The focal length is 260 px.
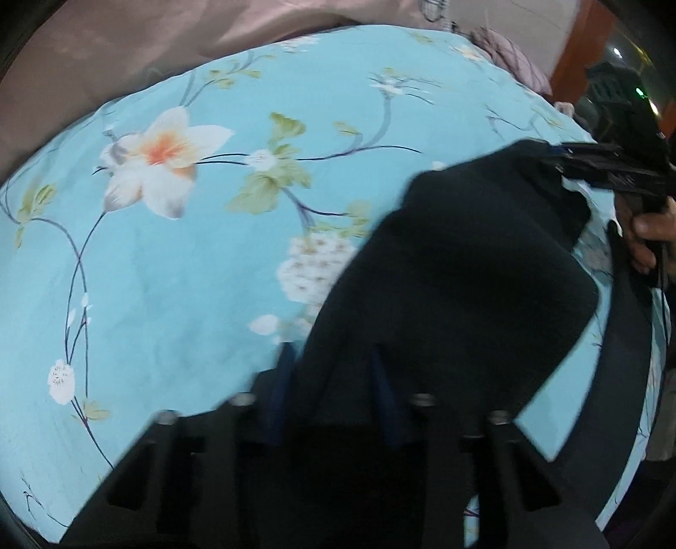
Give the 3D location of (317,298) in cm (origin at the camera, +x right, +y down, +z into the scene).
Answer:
(-0.7, 0.6, 12.6)

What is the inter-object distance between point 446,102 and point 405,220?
6.69 inches

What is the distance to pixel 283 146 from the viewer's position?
153 mm

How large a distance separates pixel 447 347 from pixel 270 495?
10.7 cm

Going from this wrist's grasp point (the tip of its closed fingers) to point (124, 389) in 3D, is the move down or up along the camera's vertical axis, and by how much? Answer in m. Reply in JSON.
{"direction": "down", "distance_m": 0.019}

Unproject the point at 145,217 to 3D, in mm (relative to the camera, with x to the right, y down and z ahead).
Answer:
(-117, -42, 129)

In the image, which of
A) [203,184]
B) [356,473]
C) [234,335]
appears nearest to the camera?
[356,473]

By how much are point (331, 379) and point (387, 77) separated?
0.268 m

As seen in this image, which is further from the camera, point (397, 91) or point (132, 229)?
point (397, 91)

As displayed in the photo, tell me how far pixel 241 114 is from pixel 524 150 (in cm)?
23.2

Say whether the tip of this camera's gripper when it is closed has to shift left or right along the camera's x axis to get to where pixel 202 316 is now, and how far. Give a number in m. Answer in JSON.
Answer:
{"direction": "left", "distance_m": 0.064}

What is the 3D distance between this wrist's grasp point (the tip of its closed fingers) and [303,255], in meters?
0.052

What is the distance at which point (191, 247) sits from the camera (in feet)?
0.420

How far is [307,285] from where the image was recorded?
12.8 centimetres

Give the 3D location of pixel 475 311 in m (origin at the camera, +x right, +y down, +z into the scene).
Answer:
(0.073, 0.013, 0.118)

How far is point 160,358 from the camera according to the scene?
0.344 feet

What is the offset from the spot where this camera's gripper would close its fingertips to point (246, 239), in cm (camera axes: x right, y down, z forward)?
(-4.6, -5.9, 0.3)

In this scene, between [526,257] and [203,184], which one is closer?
[526,257]

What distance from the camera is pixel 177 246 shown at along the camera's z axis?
127mm

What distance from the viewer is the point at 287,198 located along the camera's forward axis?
0.468 feet

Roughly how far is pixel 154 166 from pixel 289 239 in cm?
12.1

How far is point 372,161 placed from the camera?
5.99 inches

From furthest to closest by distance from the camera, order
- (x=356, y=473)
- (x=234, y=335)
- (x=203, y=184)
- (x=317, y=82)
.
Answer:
(x=317, y=82) → (x=203, y=184) → (x=234, y=335) → (x=356, y=473)

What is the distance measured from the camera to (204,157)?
0.483 ft

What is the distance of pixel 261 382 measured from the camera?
0.090 m

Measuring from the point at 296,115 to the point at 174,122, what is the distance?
0.330 feet

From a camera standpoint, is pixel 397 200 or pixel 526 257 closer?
pixel 526 257
